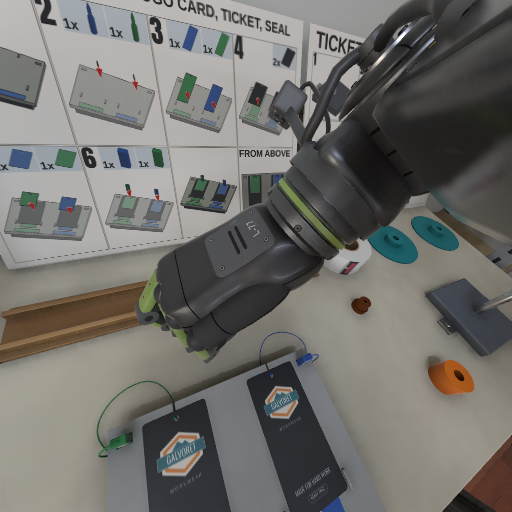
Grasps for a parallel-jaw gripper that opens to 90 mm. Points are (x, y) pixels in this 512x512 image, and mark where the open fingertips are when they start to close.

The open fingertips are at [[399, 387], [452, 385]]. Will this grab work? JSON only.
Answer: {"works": false, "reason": "finger_hits_object"}

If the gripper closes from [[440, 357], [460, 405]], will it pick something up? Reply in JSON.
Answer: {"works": true}

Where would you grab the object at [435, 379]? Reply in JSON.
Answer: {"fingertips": [[431, 355], [461, 405]]}

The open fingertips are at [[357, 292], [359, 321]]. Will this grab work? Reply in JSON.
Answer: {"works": true}

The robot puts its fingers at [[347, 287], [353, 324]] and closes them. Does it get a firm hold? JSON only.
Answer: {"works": false, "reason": "slips"}

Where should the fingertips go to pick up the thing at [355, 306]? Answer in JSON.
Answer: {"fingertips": [[348, 295], [370, 318]]}

